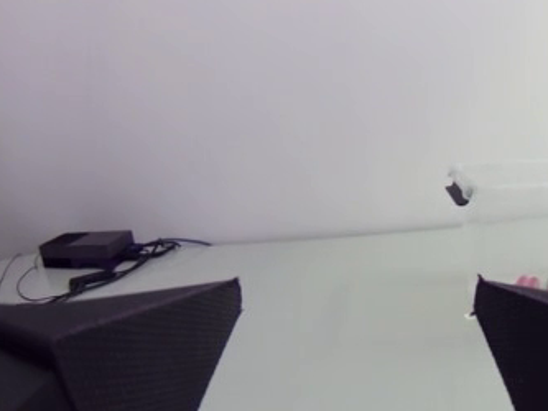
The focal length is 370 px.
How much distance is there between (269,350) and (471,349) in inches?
9.08

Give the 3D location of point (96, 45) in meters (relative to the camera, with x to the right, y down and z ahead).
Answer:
(-0.469, -0.387, 0.807)

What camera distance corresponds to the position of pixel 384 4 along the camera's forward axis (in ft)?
2.171

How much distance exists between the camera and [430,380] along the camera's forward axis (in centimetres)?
31.1

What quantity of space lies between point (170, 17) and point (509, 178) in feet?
2.499

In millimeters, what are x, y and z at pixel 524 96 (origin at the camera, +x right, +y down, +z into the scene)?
(526, -238, 642)

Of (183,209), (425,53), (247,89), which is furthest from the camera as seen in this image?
(183,209)

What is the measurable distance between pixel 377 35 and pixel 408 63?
87mm

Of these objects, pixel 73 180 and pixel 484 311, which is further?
pixel 73 180

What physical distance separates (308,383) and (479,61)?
0.690 meters

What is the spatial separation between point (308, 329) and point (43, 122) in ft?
2.977

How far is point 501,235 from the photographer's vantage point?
0.327m

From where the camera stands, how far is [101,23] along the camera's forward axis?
2.600 feet

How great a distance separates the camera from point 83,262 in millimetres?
777

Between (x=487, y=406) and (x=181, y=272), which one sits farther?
(x=181, y=272)

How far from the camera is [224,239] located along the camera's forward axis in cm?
85.3

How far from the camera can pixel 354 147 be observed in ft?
2.448

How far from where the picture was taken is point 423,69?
678 millimetres

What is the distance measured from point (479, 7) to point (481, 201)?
55.5cm

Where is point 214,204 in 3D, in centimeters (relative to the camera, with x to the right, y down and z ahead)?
(-13.5, -0.1, 83.8)

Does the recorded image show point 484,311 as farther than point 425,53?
No

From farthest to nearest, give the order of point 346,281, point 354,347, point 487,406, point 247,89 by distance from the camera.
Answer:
point 247,89 > point 346,281 > point 354,347 > point 487,406

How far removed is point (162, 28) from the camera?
2.514ft
